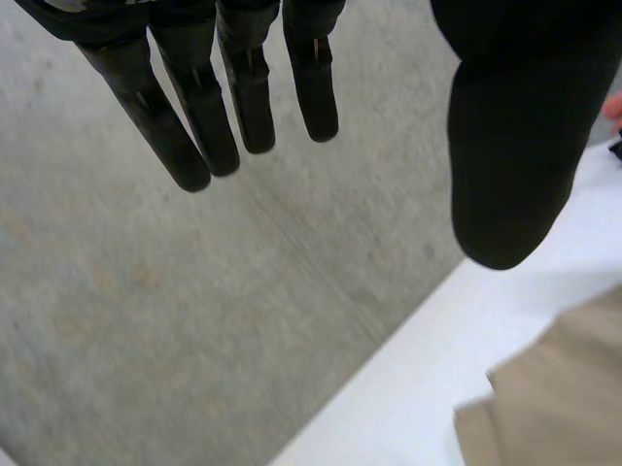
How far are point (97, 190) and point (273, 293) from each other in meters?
0.359

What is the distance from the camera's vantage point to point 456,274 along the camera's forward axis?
31.49 inches

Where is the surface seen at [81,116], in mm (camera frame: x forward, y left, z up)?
(657, 401, 208)

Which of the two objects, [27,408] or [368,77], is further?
[368,77]

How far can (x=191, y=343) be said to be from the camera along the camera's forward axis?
26.67 inches

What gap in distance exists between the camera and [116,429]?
0.631 meters

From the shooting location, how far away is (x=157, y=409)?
0.652 metres

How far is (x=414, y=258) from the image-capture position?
2.682 ft

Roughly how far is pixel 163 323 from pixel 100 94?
1.380ft

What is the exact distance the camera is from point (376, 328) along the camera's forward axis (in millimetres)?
778

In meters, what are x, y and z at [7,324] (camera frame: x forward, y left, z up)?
(0.604, 0.487, -0.142)

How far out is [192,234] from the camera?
69.4 centimetres

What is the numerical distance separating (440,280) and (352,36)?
0.565 meters

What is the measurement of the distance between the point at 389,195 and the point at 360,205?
7.2 cm

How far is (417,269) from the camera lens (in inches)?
32.16

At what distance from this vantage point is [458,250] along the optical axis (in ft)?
2.786

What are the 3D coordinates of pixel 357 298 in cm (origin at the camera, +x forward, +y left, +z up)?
(77.3, -9.1, -12.6)

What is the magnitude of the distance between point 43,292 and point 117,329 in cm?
13.0

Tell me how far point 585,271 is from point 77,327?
0.800m
